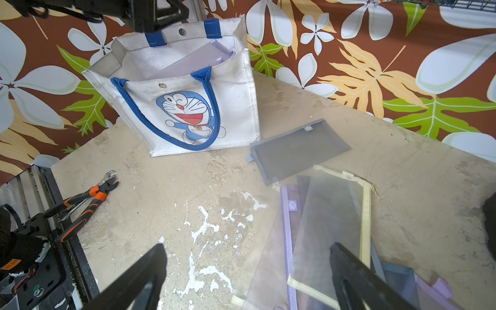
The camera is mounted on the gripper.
Input: Which way is the lilac-trimmed pouch seen at (288, 241), left or right of the gripper jaws?
Output: right
Input: The gripper should point straight at the blue woven handle. How far must it move in each in-plane direction (millimeters)?
Output: left by 65 mm, up by 14 mm
Input: What side-to-side motion aligns the claw with the grey pouch seen at (297, 150) (millimeters)?
Output: right by 127 mm
Input: offset fingertips→the canvas bag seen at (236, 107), gripper frame, all three axes
Answer in millimeters.
Output: left by 27 mm, up by 1 mm, forward by 330 mm
